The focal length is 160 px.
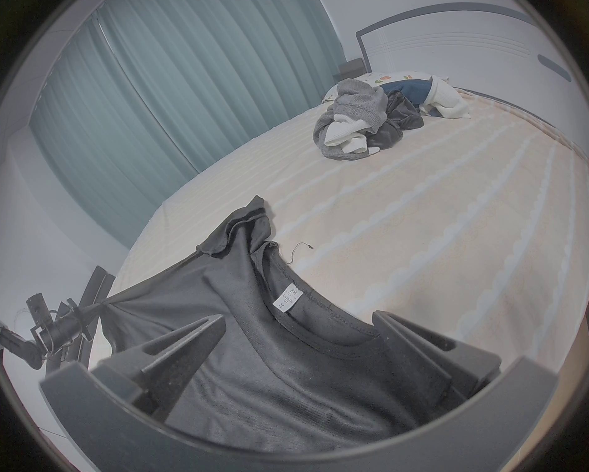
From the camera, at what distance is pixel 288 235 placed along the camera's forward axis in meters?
0.240

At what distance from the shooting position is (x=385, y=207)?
0.199 m

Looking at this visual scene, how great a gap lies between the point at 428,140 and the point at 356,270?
33.8 centimetres

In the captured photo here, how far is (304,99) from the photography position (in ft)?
3.790

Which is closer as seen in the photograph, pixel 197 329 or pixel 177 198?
pixel 197 329

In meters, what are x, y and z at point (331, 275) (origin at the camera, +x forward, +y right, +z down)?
(0.173, 0.041, 0.043)

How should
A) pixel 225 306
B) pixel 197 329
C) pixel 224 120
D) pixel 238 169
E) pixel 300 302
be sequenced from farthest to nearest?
1. pixel 224 120
2. pixel 238 169
3. pixel 225 306
4. pixel 300 302
5. pixel 197 329

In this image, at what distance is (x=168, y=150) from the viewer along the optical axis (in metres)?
1.143

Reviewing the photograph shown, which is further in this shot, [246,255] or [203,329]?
[246,255]

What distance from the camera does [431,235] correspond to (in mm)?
148

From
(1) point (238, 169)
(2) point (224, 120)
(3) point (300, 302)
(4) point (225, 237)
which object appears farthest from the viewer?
(2) point (224, 120)

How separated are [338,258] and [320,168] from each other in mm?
225

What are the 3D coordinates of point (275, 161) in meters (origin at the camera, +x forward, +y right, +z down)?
(0.477, -0.059, -0.233)

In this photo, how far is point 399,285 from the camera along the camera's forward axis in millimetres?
136

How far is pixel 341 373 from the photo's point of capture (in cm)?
10.3

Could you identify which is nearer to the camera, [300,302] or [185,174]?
[300,302]

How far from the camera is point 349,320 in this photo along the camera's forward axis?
13.0 cm

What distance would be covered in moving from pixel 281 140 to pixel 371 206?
590 mm

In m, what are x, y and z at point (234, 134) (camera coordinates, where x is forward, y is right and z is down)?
(1.234, -0.528, -0.891)

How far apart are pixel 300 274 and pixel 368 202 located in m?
0.138

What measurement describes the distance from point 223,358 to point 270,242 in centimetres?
16.1

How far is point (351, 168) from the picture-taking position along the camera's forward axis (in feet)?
0.937

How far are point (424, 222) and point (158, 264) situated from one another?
0.613 metres
